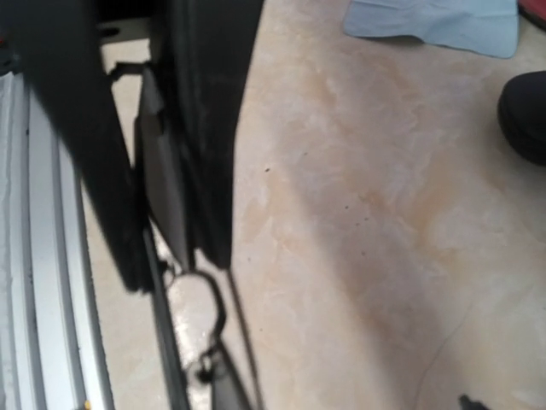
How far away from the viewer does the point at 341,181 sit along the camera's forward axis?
0.851ft

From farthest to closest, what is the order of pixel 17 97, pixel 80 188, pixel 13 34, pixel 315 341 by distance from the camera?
pixel 17 97 > pixel 80 188 > pixel 315 341 > pixel 13 34

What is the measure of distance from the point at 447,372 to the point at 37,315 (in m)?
0.245

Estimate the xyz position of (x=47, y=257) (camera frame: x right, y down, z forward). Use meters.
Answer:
(-0.151, 0.035, 0.276)

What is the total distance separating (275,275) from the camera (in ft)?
0.789

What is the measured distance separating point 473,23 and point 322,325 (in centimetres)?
24.6

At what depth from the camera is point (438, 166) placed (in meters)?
0.251

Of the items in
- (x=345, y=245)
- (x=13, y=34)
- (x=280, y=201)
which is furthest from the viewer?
(x=280, y=201)

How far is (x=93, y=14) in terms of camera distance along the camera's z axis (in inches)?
3.03

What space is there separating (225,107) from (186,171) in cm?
1.7

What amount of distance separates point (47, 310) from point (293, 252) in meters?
0.162

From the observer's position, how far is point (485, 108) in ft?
0.863

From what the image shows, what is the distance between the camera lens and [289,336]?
22.4 cm

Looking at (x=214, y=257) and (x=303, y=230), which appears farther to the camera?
(x=303, y=230)

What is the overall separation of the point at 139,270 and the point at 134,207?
0.60 inches

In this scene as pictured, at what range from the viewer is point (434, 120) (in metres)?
0.267

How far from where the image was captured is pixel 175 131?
0.097 metres

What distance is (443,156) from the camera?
0.832ft

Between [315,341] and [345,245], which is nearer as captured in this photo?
[315,341]

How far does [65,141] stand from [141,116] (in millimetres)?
42

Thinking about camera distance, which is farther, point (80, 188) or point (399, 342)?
point (80, 188)

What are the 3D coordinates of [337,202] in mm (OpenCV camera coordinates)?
(40, -2, 254)

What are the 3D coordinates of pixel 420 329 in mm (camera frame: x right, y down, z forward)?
(78, 63, 212)
